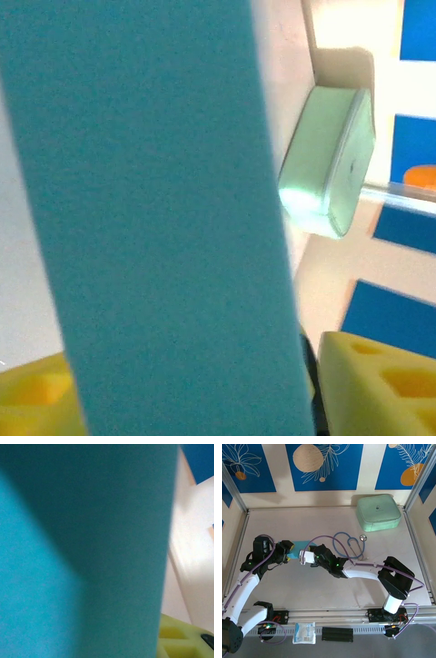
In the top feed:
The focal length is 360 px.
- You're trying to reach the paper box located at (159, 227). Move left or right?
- left
